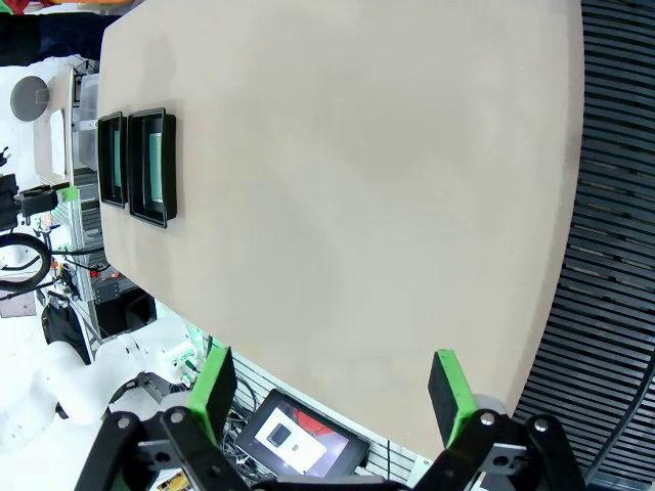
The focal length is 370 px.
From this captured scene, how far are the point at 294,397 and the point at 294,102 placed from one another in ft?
1.890

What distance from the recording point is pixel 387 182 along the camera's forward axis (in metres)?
0.331

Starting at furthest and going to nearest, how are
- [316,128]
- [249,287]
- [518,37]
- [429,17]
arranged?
[249,287]
[316,128]
[429,17]
[518,37]

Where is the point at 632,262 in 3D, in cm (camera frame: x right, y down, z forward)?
(22.1, 0.5, 19.7)

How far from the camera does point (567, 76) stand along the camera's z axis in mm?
211

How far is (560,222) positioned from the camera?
245 mm

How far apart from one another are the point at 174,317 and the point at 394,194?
2.551 feet

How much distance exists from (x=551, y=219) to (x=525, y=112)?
87 millimetres

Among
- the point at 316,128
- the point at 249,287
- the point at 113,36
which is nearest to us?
the point at 316,128

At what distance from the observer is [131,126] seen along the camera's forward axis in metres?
0.558

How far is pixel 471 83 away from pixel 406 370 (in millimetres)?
285

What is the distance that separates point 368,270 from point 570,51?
0.908 feet

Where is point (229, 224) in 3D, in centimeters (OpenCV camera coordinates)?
(-13.1, -4.2, 48.4)

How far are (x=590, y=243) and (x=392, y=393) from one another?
0.261 meters

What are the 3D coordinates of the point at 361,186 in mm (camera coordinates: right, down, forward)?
(34, -66, 348)

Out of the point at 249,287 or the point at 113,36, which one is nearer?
the point at 249,287

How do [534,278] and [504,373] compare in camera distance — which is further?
[504,373]

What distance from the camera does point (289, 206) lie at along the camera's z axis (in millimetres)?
412

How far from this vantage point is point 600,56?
0.580ft

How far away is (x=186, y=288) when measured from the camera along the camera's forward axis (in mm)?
599

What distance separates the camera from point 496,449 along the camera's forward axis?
8.4 centimetres

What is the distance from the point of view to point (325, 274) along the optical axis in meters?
0.403

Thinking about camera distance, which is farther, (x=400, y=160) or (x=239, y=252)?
(x=239, y=252)
